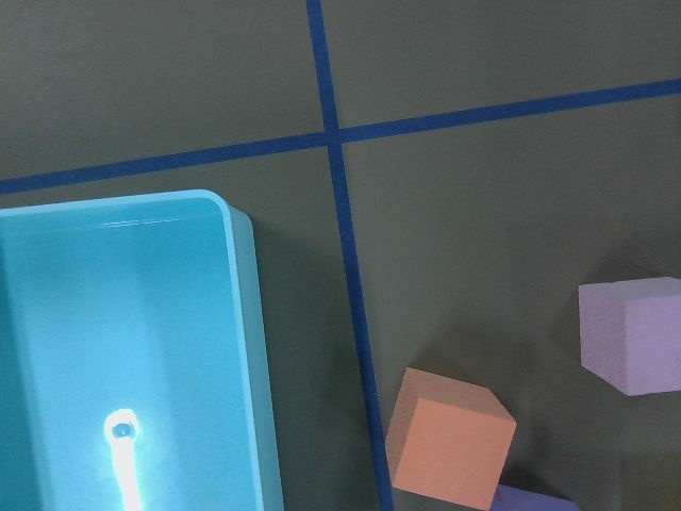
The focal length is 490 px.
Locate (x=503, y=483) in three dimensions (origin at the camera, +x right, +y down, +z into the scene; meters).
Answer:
(0.121, 0.168, 0.367)

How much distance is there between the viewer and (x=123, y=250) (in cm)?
35.4

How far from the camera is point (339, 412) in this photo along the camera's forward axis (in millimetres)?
365

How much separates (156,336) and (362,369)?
15.1cm

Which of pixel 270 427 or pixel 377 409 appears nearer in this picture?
pixel 270 427

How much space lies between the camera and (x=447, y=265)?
0.353 m

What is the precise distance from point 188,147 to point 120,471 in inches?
9.62

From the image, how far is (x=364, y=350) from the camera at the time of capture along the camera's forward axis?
0.361 metres

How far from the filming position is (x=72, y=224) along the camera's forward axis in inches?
13.68

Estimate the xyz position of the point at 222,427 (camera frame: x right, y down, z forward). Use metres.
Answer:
(-0.086, 0.125, 0.363)

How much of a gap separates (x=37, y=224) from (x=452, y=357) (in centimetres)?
30.5

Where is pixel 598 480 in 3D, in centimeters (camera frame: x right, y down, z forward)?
(19.2, 16.6, 36.5)

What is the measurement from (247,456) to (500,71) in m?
0.329

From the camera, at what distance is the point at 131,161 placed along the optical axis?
35.1 centimetres

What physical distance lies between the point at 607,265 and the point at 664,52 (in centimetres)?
15.1

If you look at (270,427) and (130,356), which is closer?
(270,427)

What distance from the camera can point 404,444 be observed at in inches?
11.84

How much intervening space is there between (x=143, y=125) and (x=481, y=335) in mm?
284

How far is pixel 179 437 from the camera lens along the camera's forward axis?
14.35 inches

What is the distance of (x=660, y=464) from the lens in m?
0.364
